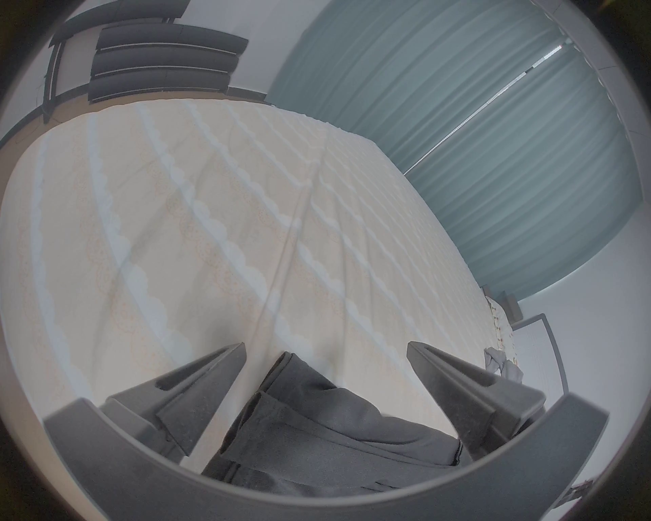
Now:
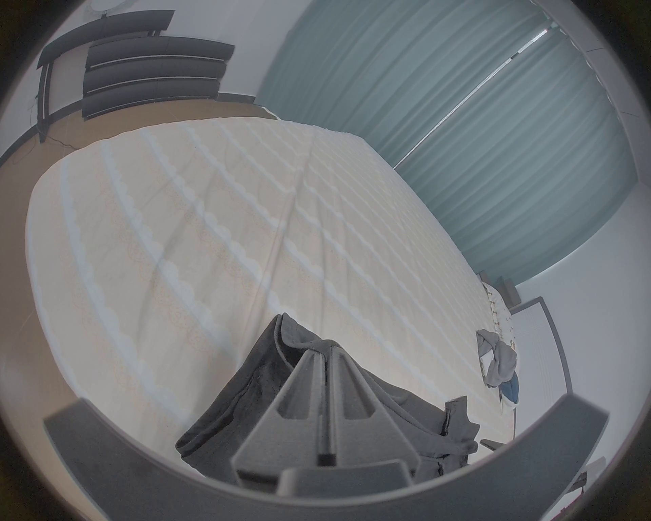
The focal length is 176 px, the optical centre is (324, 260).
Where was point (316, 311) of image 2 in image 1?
[336, 341]
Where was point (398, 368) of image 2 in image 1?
[420, 401]
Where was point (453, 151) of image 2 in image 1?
[464, 162]
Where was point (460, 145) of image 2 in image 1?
[472, 156]
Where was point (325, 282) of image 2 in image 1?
[346, 301]
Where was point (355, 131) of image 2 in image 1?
[365, 135]
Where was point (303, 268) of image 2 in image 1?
[320, 282]
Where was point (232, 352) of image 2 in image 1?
[223, 405]
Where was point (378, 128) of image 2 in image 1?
[390, 133]
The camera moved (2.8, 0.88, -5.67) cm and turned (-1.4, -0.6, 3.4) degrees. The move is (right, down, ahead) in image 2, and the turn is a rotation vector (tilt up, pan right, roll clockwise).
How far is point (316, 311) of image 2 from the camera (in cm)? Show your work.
Same point in image 1: (336, 341)
Lens distortion: small
With the camera's turn undone = (336, 341) rotated by (1.4, 0.6, -3.4) degrees = (342, 335)
Disparity in x = 342 - 316 = 26 px
Pixels from centre = 342 - 324 = 18 px
Depth = (focal length · move right - pixels from centre · move ahead) / disparity = (176 · 2.8 - 18 · (-5.67)) / 26 = (492.8 - (-102.06)) / 26 = 594.86 / 26 = 22.9 cm
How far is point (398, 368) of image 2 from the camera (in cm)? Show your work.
Same point in image 1: (420, 401)
Lens distortion: too large to triangulate
Estimated depth ≈ 24.6 cm
